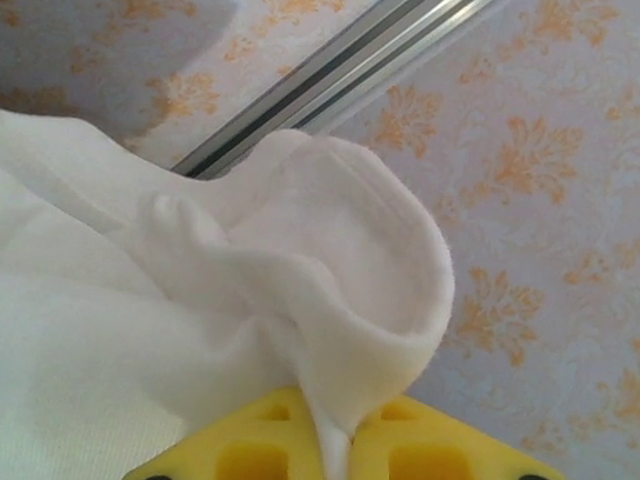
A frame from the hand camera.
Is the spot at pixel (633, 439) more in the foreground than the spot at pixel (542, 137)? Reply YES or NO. YES
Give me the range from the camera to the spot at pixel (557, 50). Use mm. 308
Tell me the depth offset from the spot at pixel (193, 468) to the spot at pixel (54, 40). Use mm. 245
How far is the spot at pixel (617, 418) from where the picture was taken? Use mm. 268
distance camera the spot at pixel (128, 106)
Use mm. 380
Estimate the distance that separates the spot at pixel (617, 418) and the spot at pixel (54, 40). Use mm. 370
